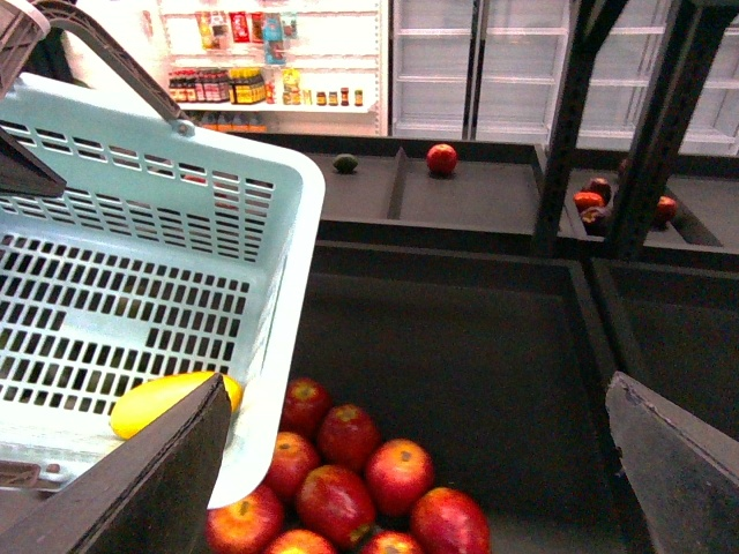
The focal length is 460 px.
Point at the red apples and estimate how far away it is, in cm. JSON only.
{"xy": [346, 436], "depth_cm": 53.4}
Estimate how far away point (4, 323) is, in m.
0.470
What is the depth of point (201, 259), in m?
0.528
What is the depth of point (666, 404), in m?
0.086
